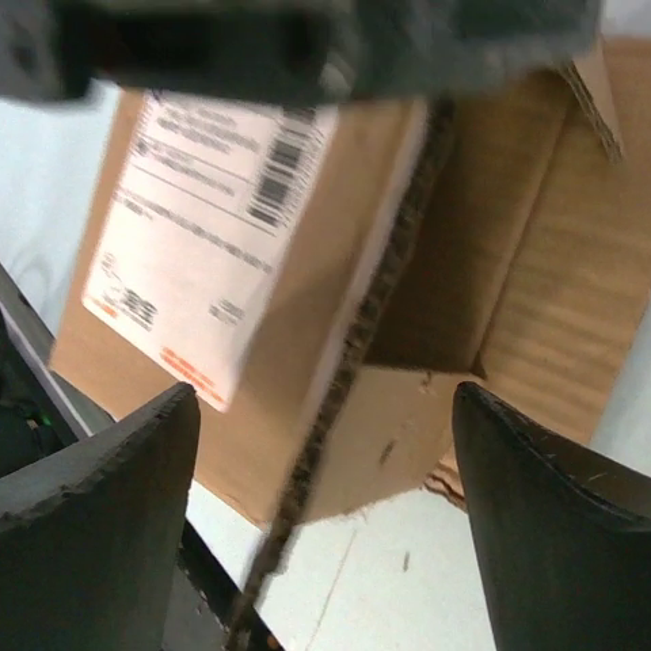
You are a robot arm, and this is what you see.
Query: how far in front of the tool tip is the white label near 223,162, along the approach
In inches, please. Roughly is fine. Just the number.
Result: 2
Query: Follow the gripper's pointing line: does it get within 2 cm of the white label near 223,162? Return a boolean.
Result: false
